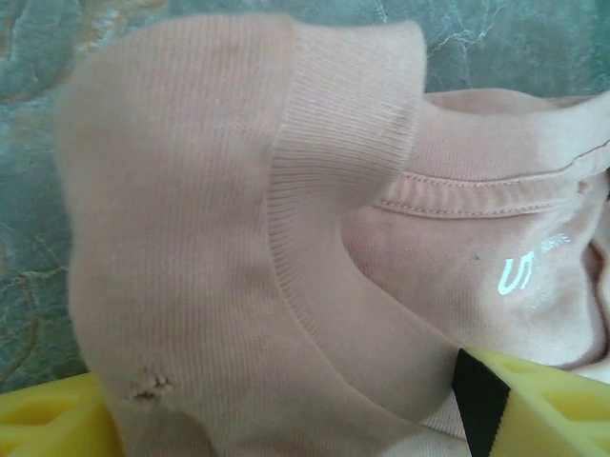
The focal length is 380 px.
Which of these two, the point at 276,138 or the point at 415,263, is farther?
the point at 415,263

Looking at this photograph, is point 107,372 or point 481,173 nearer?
point 107,372

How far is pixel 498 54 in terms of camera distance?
0.15 m

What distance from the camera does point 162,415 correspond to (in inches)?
2.61

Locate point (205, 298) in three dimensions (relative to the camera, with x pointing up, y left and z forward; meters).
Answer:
(-0.011, 0.016, 0.062)

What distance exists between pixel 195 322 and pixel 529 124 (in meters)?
0.11

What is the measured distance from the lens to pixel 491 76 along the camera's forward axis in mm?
151

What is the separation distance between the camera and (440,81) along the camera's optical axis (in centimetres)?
13.6

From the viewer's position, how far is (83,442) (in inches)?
2.41

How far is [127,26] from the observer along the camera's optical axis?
0.281ft

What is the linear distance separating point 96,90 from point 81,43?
0.03 meters

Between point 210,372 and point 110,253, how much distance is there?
0.03 m

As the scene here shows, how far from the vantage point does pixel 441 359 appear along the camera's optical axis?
9.3 centimetres

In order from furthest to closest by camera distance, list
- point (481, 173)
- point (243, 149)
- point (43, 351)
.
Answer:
point (481, 173), point (43, 351), point (243, 149)

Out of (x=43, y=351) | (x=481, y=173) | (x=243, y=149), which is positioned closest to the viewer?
(x=243, y=149)

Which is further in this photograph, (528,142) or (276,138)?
(528,142)

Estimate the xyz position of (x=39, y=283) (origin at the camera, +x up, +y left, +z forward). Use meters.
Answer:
(-0.012, 0.056, 0.080)

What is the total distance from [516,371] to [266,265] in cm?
5.6

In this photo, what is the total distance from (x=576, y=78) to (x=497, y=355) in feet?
0.56

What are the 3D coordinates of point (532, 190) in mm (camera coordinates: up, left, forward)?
(11, -67, 108)

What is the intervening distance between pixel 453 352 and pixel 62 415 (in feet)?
0.28

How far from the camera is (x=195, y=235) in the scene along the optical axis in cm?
6.1

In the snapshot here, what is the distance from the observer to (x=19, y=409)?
0.06 meters
